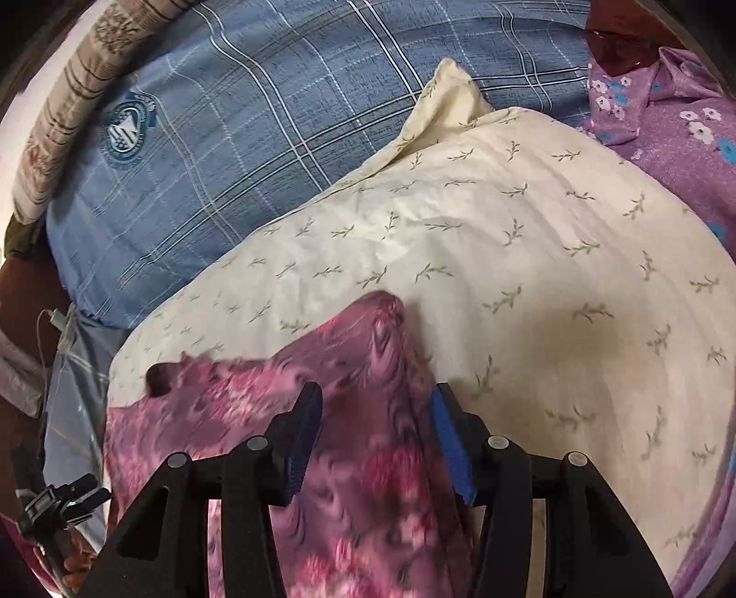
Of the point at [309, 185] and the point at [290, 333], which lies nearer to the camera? point at [290, 333]
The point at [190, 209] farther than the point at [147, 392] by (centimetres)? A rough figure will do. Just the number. 12
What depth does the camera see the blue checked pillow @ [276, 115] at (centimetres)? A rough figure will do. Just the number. 28
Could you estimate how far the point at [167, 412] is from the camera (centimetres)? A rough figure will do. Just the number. 18
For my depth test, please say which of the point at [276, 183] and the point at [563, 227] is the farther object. point at [276, 183]
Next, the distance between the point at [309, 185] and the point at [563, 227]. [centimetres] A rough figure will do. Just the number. 30
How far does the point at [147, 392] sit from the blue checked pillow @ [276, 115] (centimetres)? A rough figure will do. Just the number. 36
